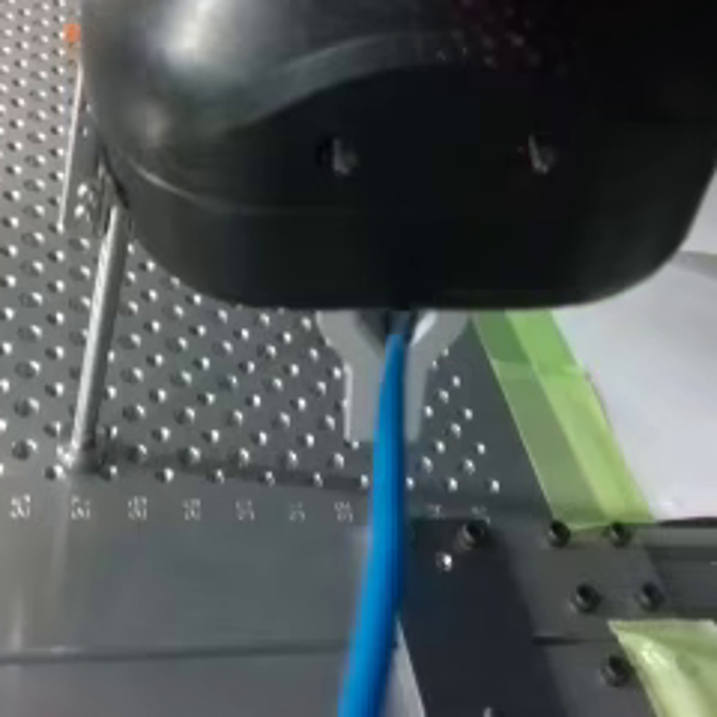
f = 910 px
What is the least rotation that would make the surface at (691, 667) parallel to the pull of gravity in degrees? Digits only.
85
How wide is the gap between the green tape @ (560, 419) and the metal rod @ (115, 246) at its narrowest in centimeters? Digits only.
19.1
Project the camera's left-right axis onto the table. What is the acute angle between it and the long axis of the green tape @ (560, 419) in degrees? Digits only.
77
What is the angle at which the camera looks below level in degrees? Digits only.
40
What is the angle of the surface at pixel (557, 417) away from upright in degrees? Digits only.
90
